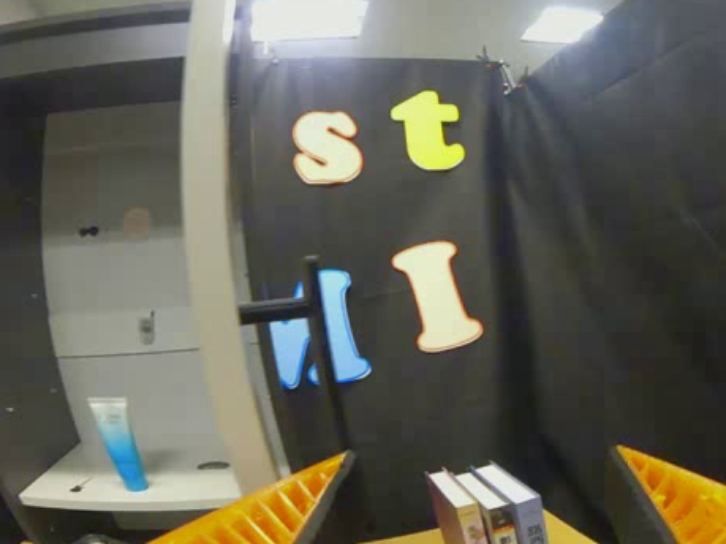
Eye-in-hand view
distance from camera to the shelf seen at (173, 487) (centimetres): 52.1
distance from camera to point (429, 173) (centimetres): 140.7
distance from camera to point (649, 151) (centimetres): 87.4
distance from camera to point (157, 16) (centimetres): 49.5
distance from camera to point (121, 418) (centimetres): 49.3
distance from camera to point (435, 92) (centimetres): 146.3
measured distance the shelf seen at (173, 487) to point (157, 16) (centimetres): 60.0
